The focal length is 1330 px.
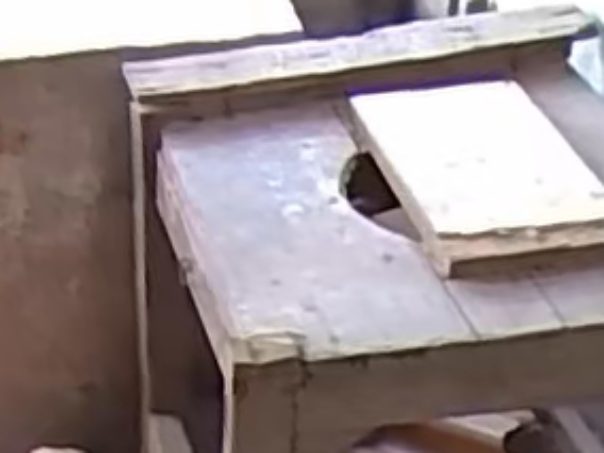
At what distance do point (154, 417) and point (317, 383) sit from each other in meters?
0.45

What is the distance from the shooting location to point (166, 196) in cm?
113.2

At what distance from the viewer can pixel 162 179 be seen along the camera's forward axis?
114.8 cm

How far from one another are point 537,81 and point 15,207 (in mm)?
503

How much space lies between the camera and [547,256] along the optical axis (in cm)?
103.1

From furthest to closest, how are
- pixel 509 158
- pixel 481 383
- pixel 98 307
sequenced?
pixel 98 307 → pixel 509 158 → pixel 481 383

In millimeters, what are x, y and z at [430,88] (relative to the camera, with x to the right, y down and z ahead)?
(114, -123, 1213)

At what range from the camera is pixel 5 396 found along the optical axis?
140.2cm

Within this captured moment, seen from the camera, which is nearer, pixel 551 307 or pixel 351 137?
pixel 551 307

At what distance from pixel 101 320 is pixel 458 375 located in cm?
47.0

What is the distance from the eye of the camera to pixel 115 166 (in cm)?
122.3

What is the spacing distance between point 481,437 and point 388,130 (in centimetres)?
39.8

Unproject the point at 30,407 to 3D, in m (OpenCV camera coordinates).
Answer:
(-0.289, 0.192, 1.398)

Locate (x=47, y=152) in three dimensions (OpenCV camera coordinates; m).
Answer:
(-0.235, -0.069, 1.232)

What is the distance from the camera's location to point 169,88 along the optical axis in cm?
119.2

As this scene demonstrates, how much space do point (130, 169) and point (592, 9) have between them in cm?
47.1

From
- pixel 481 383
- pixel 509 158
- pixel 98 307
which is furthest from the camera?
pixel 98 307

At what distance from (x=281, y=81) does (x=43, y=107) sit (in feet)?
0.71

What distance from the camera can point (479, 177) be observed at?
43.37 inches

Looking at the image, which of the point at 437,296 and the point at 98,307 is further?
the point at 98,307

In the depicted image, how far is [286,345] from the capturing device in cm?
92.8

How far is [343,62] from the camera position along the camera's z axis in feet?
4.08

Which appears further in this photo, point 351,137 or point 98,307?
point 98,307
